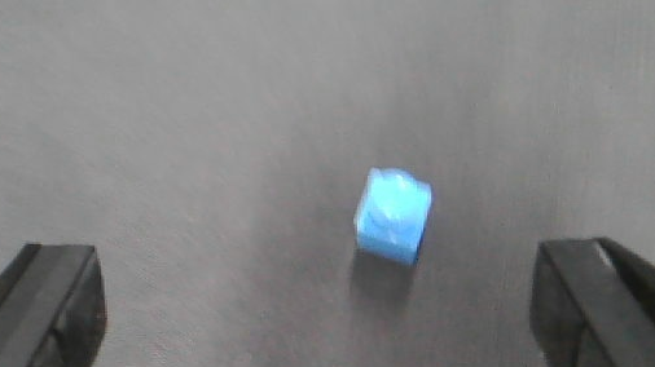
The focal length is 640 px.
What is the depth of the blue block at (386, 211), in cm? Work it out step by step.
Physical size ≈ 3.1 cm
Endpoints: (360, 203), (424, 224)
Size in the image = sqrt((424 - 360)^2 + (224 - 203)^2) = 67 px
Depth = focal length * physical size / size in the image = 640 * 3.1 / 67 = 29.6 cm
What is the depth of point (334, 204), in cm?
35.4
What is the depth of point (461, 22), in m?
0.392
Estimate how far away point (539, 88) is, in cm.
37.1
